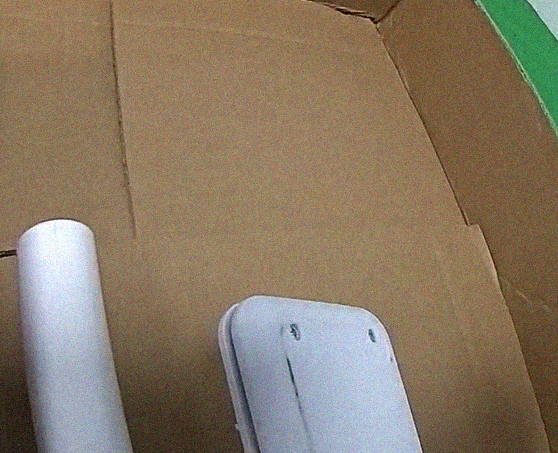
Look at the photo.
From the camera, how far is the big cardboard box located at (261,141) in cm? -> 21.8 centimetres
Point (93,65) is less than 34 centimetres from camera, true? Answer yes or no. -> yes
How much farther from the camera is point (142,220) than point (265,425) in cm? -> 7.5 centimetres
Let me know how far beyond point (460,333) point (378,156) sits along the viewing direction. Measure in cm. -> 3.7 centimetres
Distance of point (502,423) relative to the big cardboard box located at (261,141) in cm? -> 16.2 centimetres
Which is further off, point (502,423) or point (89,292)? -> point (502,423)
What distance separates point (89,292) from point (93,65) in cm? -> 12.6 centimetres
